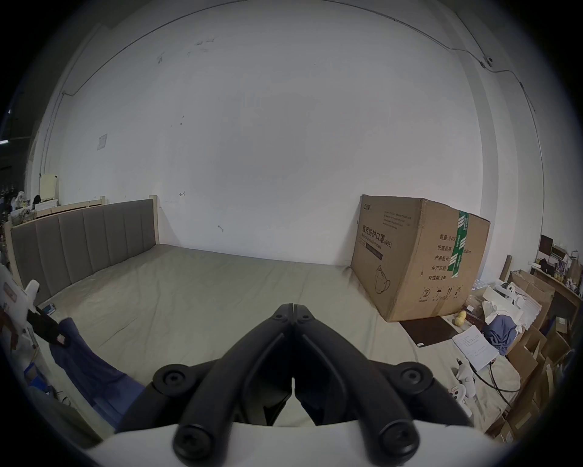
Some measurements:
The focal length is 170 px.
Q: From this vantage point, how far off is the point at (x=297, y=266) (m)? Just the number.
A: 1.070
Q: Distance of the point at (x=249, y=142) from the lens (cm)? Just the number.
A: 100.7
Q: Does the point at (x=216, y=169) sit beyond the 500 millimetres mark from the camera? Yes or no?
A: Yes.
